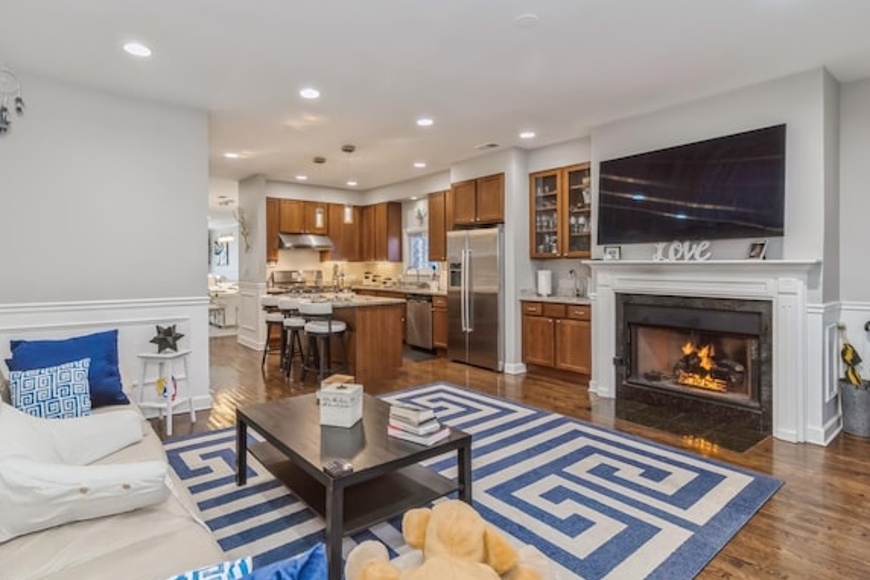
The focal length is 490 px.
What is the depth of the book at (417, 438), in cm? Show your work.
Opposite edges: (387, 434), (450, 434)
True size ≈ 29.6 cm
Size in pixels = 450 - 387 = 63 px
Distance from the camera = focal length * true size / size in pixels = 490 * 29.6 / 63 = 230.2 cm
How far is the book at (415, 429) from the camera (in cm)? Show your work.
Opposite edges: (388, 426), (441, 426)
True size ≈ 25.1 cm
Size in pixels = 441 - 388 = 53 px
Distance from the camera = focal length * true size / size in pixels = 490 * 25.1 / 53 = 232.1 cm
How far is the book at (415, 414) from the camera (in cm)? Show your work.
Opposite edges: (389, 407), (436, 418)
True size ≈ 22.7 cm
Size in pixels = sqrt((436 - 389)^2 + (418 - 407)^2) = 48 px
Distance from the camera = focal length * true size / size in pixels = 490 * 22.7 / 48 = 231.7 cm
